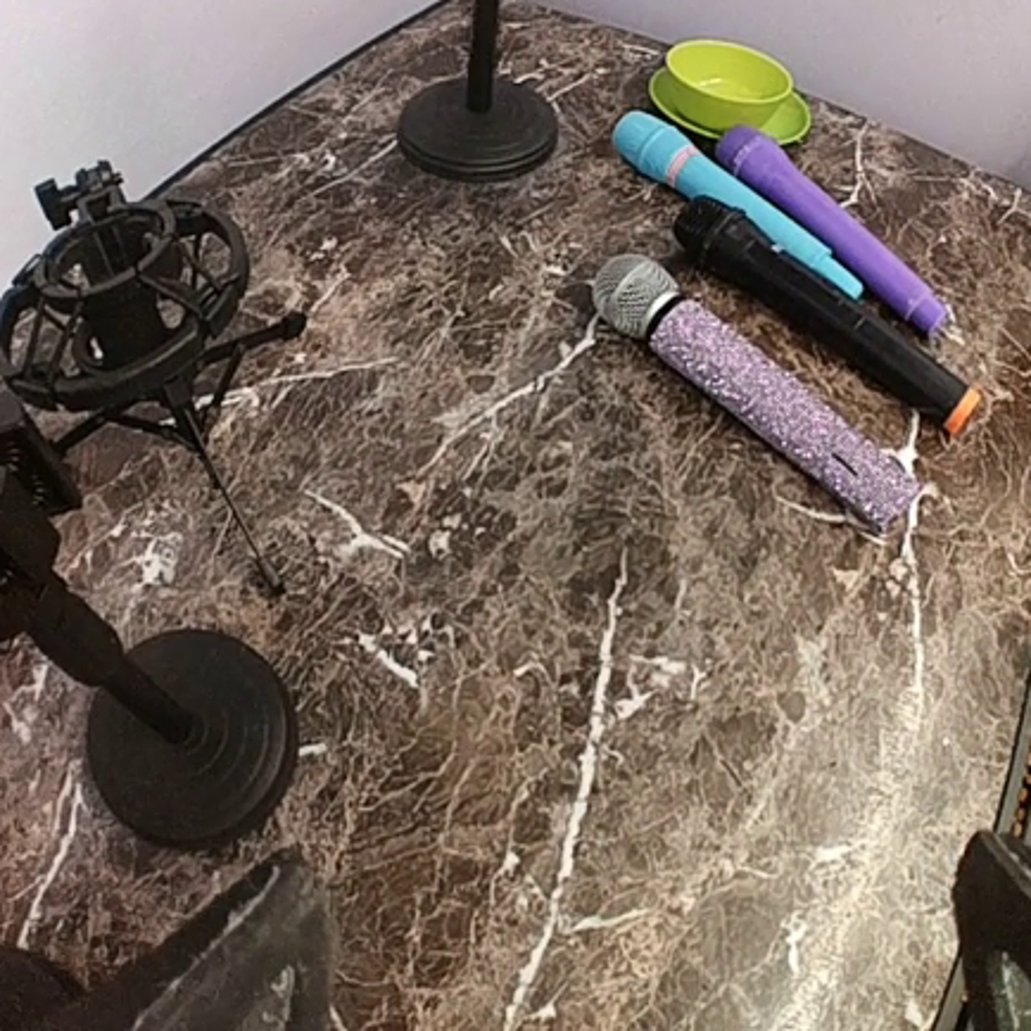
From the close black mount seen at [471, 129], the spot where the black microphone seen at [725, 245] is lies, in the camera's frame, 8 inches right, 5 inches down and 2 inches back.
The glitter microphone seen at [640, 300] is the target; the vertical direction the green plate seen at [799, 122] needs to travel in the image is down.
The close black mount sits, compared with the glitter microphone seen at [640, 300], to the left in the photo.
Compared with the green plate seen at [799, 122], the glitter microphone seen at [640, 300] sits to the left in the photo.
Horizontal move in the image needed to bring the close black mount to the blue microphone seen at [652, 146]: right.
